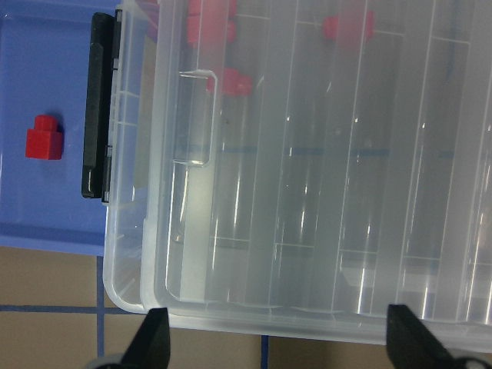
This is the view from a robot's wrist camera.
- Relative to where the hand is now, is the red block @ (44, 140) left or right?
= left
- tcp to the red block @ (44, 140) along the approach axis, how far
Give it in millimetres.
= 305
